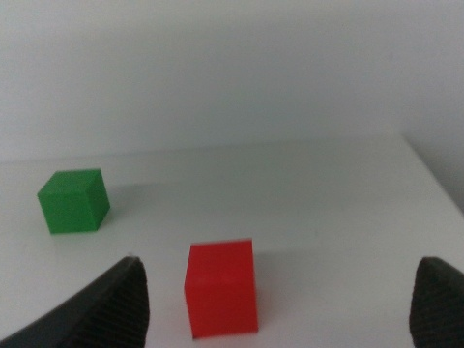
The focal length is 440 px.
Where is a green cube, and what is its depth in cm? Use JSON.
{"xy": [73, 201], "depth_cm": 45.0}
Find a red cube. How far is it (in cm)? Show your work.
Location: (222, 288)
Endpoints: (185, 292), (254, 285)
Span in the image = √((254 - 185)² + (292 - 285)²) = 69 px
Real span ≈ 4.8 cm
Depth = focal length × real span / span in the image = 440 × 4.8 / 69 = 30.6 cm
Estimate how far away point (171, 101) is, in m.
0.60
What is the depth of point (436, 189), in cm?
50.5
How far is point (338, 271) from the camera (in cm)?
38.9
